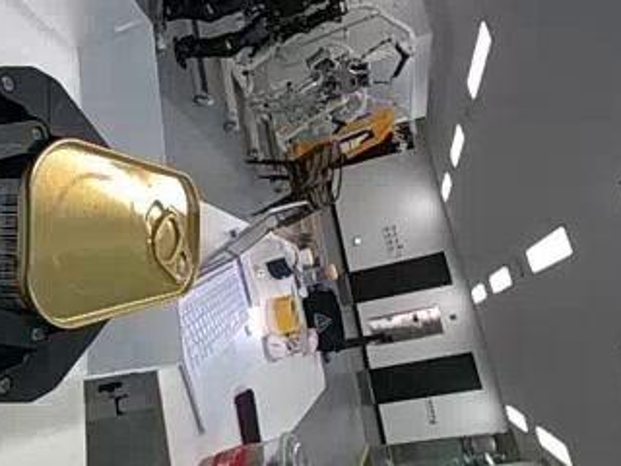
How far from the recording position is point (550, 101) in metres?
3.636

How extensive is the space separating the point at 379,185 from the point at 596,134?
4.590m

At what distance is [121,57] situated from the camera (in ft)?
1.387

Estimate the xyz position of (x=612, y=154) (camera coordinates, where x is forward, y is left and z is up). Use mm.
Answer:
(3007, -2062, 541)

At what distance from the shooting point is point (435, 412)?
7.266 meters

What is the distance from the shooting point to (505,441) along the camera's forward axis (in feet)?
23.011

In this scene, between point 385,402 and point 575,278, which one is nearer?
point 575,278

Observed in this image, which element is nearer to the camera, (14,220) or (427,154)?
(14,220)

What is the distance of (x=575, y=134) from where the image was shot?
338.8 cm

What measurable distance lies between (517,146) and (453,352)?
4097mm

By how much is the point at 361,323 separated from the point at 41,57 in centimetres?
739.4

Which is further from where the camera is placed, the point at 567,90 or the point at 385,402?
the point at 385,402

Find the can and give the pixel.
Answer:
[107,233]

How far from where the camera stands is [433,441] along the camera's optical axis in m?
7.245

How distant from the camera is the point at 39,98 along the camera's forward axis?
11.8 cm

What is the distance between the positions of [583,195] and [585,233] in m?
0.338

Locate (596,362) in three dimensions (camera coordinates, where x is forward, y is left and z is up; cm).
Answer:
(382.5, -248.9, -112.9)

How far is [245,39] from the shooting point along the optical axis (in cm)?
277.0
